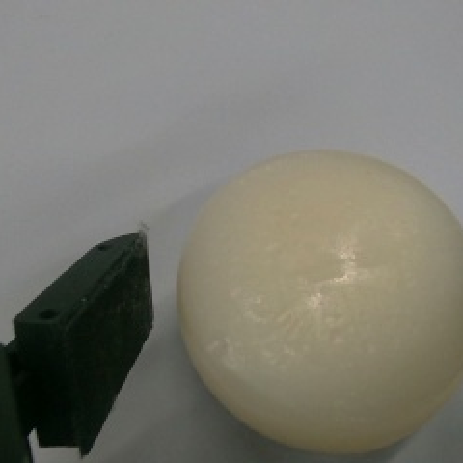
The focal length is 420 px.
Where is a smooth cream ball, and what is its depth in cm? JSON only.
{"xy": [330, 282], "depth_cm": 8.2}
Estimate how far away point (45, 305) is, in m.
0.066
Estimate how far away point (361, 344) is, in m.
0.078
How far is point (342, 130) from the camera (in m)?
0.148
